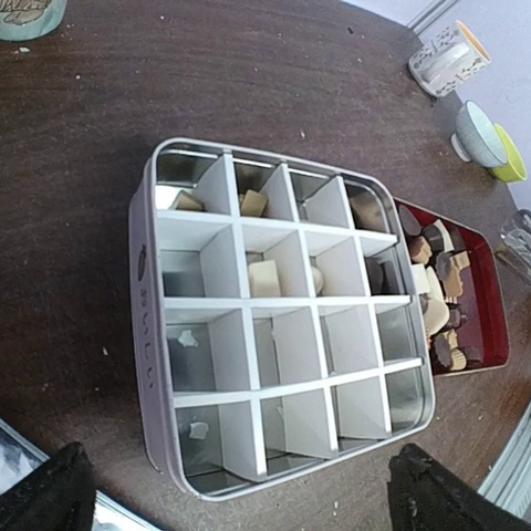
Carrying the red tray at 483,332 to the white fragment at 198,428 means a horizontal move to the left in the frame.
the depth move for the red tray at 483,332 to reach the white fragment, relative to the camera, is closer
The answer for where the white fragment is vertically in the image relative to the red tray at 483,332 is down.
